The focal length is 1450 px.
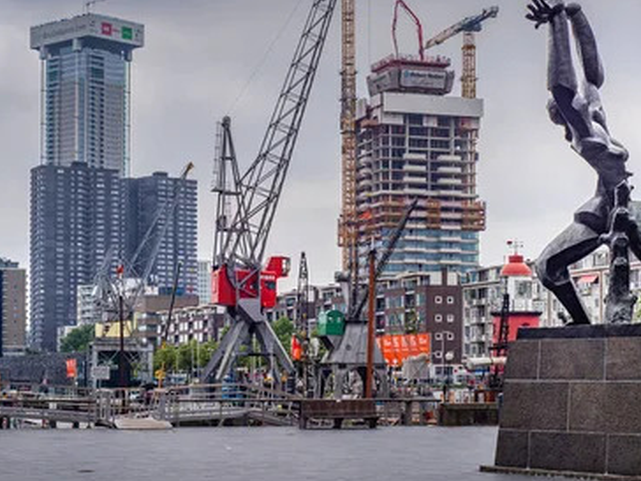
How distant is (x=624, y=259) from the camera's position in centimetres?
2579

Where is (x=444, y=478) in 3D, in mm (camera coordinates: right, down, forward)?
(2064, 3951, 24132)

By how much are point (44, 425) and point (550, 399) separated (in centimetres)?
4351

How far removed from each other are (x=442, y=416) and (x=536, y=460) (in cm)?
2735

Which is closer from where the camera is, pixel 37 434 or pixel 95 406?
pixel 37 434

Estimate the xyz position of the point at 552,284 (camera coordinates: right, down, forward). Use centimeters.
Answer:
(430, 82, 2688)

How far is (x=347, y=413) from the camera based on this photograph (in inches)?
1916

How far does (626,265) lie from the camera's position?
26.0 m

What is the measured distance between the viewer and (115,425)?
52.2m

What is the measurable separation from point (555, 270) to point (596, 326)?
3111 mm

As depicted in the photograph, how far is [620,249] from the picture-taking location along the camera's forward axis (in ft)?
85.1

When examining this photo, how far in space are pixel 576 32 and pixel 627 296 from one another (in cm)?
490

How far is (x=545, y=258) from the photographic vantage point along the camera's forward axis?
26697mm

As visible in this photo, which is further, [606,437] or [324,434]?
[324,434]

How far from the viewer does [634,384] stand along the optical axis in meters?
23.2

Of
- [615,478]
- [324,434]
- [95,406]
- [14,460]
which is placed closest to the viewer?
[615,478]

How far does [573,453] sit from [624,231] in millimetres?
4509

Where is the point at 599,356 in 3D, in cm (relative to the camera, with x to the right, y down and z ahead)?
(455, 190, 2362)

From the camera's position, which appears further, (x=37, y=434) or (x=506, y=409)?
(x=37, y=434)

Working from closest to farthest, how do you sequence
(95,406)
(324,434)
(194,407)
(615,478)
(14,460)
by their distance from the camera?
(615,478) < (14,460) < (324,434) < (95,406) < (194,407)

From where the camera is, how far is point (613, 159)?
26.1 m

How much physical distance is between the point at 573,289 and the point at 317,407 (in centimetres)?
2332

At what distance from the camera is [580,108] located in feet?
85.5
